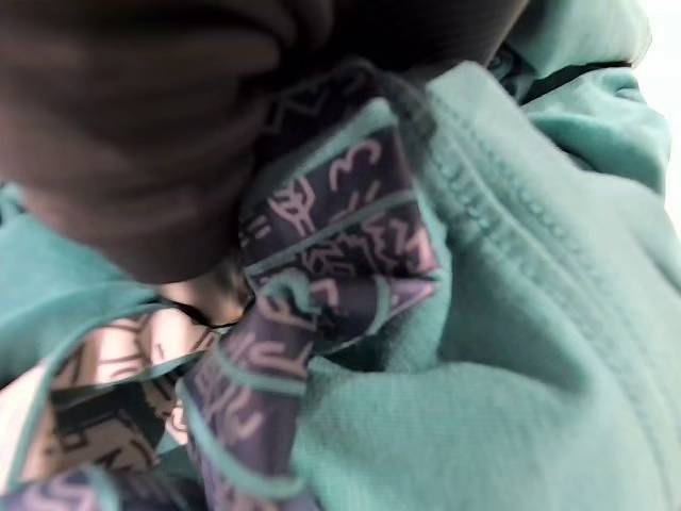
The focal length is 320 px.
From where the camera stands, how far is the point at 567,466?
5.0cm

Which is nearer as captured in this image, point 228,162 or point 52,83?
point 52,83

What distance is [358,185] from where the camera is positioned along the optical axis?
0.057m

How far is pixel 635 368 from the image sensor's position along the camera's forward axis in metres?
0.060

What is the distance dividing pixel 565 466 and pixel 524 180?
5.1 centimetres

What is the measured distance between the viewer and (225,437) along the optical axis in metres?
0.055

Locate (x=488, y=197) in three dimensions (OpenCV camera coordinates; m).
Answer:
(0.030, -0.014, 0.062)

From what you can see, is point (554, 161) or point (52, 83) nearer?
point (52, 83)

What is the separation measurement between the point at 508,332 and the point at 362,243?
0.032m

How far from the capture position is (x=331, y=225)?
2.37 inches

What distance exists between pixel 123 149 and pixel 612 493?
9.5cm

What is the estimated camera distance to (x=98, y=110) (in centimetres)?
4.3

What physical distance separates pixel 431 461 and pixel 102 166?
0.070 m

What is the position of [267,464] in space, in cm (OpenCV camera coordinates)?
(-1.0, 3.1, 5.1)

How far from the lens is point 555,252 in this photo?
63 millimetres

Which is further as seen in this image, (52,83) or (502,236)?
(502,236)

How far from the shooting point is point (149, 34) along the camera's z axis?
1.48 inches

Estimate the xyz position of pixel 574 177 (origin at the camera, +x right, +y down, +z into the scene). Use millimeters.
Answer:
(53, -20, 70)

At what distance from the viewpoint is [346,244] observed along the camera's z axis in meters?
0.061
